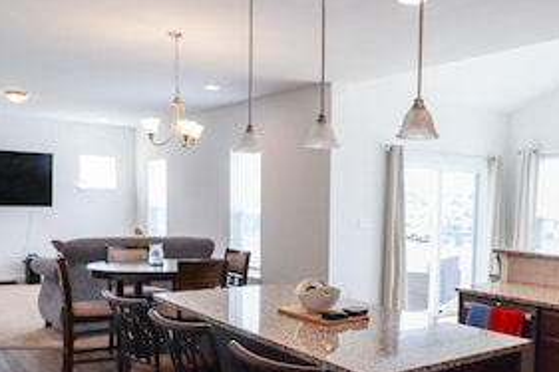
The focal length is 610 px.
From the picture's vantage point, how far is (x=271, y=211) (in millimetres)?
7296

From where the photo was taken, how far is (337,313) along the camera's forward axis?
2876mm

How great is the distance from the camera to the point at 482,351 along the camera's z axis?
2175 millimetres

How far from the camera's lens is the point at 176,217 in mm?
9851

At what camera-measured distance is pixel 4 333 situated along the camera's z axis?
21.8ft

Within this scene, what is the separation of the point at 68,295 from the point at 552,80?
6329 mm

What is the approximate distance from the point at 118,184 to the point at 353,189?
595 centimetres

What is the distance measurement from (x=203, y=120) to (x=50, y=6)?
187 inches

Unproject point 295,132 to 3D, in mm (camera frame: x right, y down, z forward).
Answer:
(211, -573, 6970)

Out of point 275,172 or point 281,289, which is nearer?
point 281,289

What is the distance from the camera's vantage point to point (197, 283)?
16.5 feet

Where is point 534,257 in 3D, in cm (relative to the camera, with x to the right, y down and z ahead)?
(178, 50, 403)

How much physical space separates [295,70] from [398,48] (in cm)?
131

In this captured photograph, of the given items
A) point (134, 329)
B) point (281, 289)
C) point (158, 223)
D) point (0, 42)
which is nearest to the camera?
point (134, 329)

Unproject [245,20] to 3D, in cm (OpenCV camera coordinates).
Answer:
(-20, -112, 451)

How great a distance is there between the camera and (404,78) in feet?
22.3

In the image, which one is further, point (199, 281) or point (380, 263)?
point (380, 263)

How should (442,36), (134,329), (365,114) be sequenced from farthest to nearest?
(365,114) > (442,36) > (134,329)

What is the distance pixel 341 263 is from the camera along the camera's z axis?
21.2 feet

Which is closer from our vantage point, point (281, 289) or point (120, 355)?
point (281, 289)

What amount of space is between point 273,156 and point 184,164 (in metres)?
2.73

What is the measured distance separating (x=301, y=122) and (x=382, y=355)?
4917mm

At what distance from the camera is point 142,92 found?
783cm
